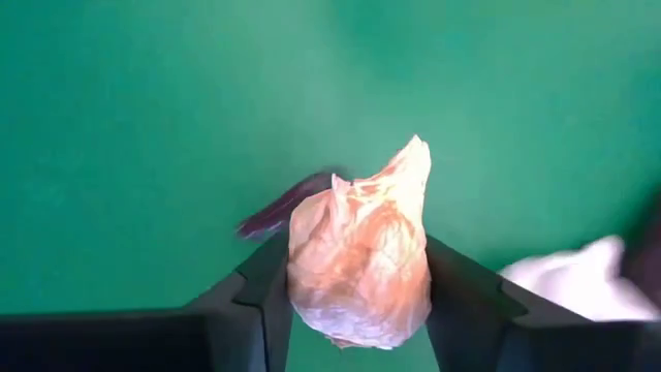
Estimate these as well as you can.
Along the camera's viewing axis, the white garlic bulb seen at (359, 257) is 0.078 meters out.
The camera sees the surface at (252, 189) at a depth of 0.176 meters.
In the comparison between the surface at (301, 258) and the surface at (164, 211), the closer to the camera is the surface at (301, 258).
The surface at (138, 107) has a depth from the camera of 0.181 meters.
